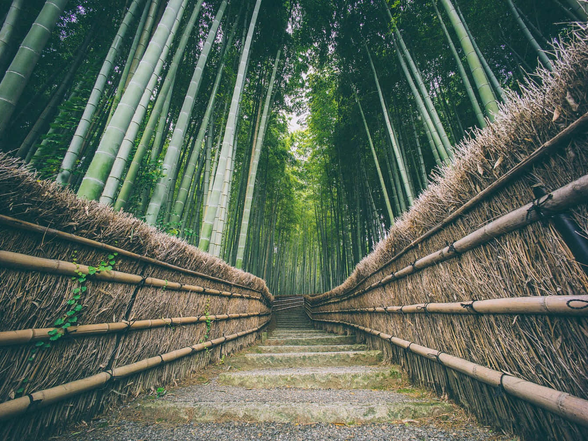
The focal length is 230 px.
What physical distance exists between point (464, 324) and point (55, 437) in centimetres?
224

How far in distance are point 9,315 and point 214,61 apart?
211 inches

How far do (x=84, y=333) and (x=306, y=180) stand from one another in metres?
10.2

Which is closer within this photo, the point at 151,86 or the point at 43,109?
the point at 151,86

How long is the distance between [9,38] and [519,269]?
4149 mm

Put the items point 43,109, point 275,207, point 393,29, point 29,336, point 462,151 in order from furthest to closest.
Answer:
1. point 275,207
2. point 43,109
3. point 393,29
4. point 462,151
5. point 29,336

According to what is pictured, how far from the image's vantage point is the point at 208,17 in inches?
183

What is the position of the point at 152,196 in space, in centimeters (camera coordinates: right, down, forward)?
(-188, -32, 309)

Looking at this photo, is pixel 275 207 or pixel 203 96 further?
pixel 275 207

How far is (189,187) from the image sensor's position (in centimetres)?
385

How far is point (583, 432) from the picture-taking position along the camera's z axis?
75cm

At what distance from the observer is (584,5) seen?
6.67ft

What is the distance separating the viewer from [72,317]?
1274mm

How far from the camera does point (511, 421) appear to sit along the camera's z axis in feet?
3.32

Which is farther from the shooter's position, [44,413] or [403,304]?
[403,304]

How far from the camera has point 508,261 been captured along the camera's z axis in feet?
3.50

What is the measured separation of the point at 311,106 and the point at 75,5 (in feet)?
18.7

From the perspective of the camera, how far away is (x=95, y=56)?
421 cm

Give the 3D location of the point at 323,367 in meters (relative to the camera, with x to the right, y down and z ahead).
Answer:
(0.32, 1.53, 2.35)

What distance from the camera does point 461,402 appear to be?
1.33m

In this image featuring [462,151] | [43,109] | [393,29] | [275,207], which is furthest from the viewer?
[275,207]

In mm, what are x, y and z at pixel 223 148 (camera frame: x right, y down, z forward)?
(-1046, -1096, 3455)

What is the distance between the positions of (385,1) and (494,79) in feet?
7.82
